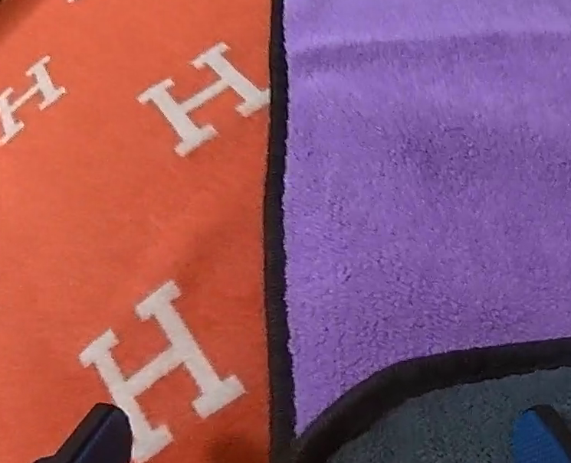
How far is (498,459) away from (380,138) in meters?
0.105

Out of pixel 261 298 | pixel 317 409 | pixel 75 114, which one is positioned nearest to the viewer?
pixel 317 409

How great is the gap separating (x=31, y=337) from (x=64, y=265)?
31mm

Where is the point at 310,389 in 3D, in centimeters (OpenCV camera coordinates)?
(0.7, 4.3, 12.5)

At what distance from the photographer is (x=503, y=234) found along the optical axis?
131 mm

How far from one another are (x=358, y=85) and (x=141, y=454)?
0.146 m

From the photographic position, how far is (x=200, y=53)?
20.0cm

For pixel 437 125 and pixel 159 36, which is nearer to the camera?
pixel 437 125

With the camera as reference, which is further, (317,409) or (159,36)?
(159,36)

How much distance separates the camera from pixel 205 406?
13.5 centimetres

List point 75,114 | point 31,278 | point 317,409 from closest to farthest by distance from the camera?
point 317,409 < point 31,278 < point 75,114

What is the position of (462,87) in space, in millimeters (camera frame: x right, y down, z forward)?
(62, -53, 155)

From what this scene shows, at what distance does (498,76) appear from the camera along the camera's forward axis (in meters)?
0.154

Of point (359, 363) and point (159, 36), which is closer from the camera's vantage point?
point (359, 363)

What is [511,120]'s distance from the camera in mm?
146

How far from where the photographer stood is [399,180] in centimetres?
14.6

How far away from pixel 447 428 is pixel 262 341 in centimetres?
6.2

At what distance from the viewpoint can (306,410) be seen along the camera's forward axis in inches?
4.83

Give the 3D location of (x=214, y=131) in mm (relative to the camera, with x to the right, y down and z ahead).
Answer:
(-27, -39, 177)

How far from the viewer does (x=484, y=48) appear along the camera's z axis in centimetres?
16.1

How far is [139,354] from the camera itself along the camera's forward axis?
147 mm

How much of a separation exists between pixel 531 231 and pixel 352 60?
0.299 feet

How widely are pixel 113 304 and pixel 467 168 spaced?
127 mm
